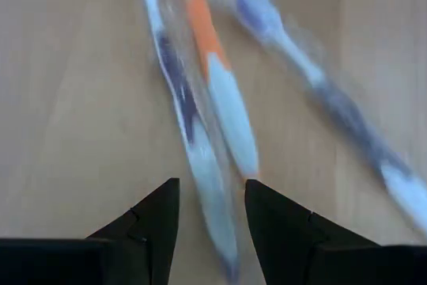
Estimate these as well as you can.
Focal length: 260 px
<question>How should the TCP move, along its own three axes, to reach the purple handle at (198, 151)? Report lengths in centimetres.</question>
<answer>left 0.5 centimetres, up 1.1 centimetres, forward 1.8 centimetres</answer>
